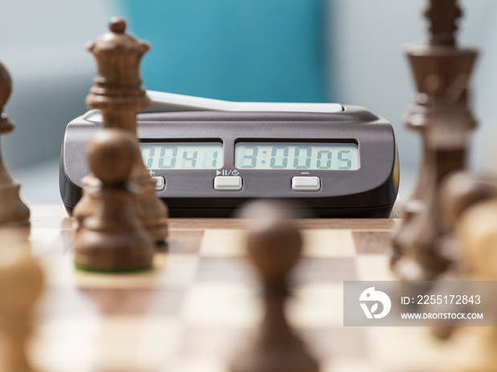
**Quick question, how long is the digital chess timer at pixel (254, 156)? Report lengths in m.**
0.163 meters

